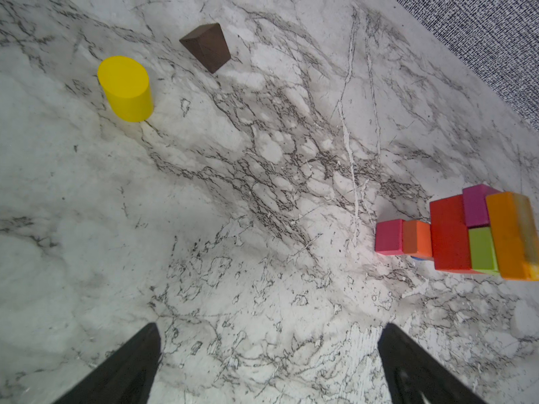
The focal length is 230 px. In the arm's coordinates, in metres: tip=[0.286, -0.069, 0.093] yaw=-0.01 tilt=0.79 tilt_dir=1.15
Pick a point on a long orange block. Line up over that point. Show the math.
Long orange block: pixel (514, 237)
Where the gripper would land: (223, 305)
Error right in the image ≈ 0.177 m
Error up in the image ≈ 0.044 m
Image right, in the arm's axes = (cos(yaw), sin(yaw)) = (cos(-0.01), sin(-0.01)) = (1.000, -0.010)
Image up, in the arm's axes = (-sin(yaw), cos(yaw)) = (0.010, 1.000)
Move = error right * image right + error up * image up = 0.177 * (1.000, -0.010) + 0.044 * (0.010, 1.000) = (0.177, 0.042) m
Target = tip + move = (0.286, -0.069) + (0.177, 0.042) = (0.463, -0.027) m
Length of the move = sqrt(0.177^2 + 0.042^2) = 0.182 m
Already lined up (within 0.02 m)? 0.182 >= 0.02, so no
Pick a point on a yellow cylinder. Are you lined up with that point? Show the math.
Yellow cylinder: pixel (126, 88)
Where the gripper would land: (223, 305)
Error right in the image ≈ -0.077 m
Error up in the image ≈ 0.136 m
Image right, in the arm's axes = (cos(yaw), sin(yaw)) = (cos(-0.01), sin(-0.01)) = (1.000, -0.010)
Image up, in the arm's axes = (-sin(yaw), cos(yaw)) = (0.010, 1.000)
Move = error right * image right + error up * image up = -0.077 * (1.000, -0.010) + 0.136 * (0.010, 1.000) = (-0.076, 0.137) m
Target = tip + move = (0.286, -0.069) + (-0.076, 0.137) = (0.210, 0.068) m
Length of the move = sqrt((-0.076)^2 + 0.137^2) = 0.157 m
Lined up (within 0.02 m)? 0.157 >= 0.02, so no
